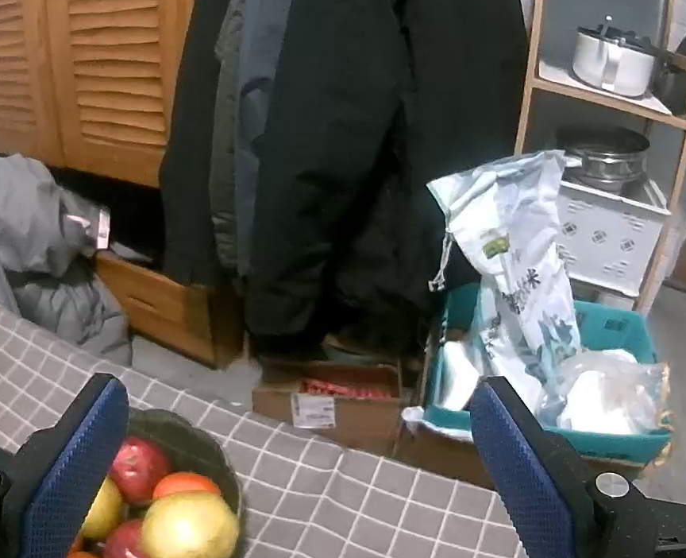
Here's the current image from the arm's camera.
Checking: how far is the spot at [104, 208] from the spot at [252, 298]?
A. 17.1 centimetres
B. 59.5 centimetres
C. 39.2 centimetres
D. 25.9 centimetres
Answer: B
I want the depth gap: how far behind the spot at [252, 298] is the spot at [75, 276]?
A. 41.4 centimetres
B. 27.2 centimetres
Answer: B
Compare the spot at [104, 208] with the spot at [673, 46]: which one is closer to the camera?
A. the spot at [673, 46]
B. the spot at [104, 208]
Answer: A
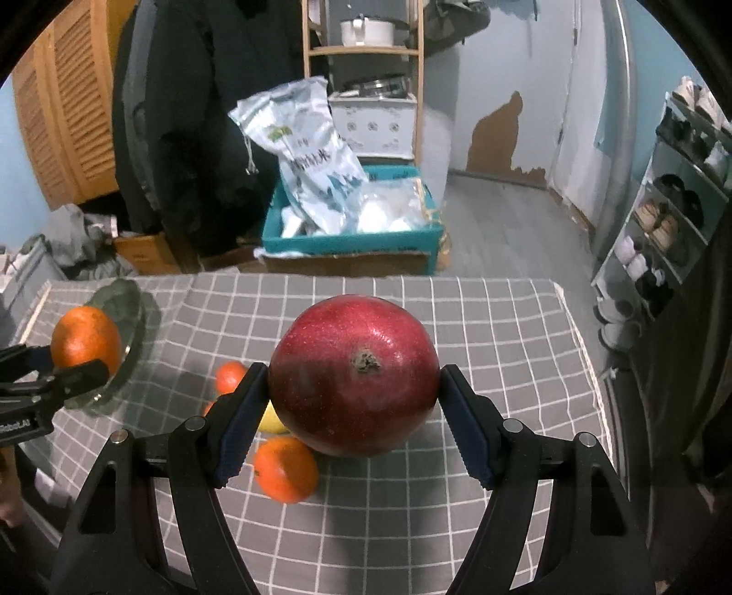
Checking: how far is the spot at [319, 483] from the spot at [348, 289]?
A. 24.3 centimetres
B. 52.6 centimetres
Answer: A
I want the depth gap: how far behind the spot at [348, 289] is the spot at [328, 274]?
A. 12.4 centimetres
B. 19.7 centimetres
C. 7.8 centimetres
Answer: B
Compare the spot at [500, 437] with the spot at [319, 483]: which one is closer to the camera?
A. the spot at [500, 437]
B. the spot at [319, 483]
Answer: A
